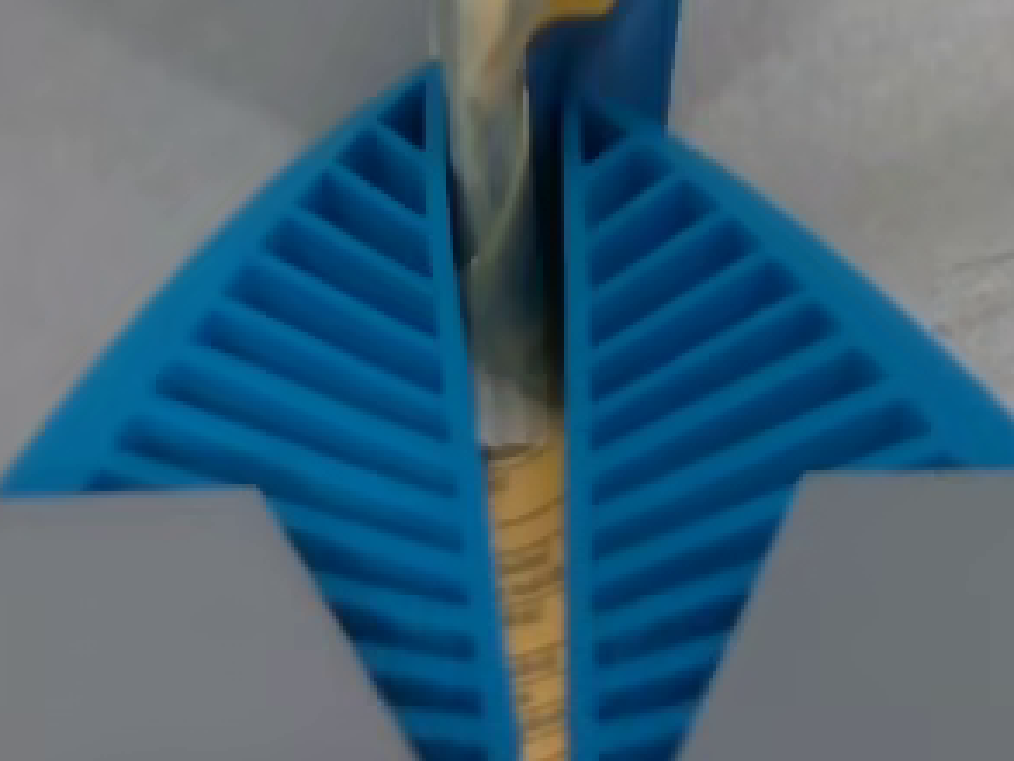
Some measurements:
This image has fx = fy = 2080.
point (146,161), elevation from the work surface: 0 in
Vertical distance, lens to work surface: 8 in
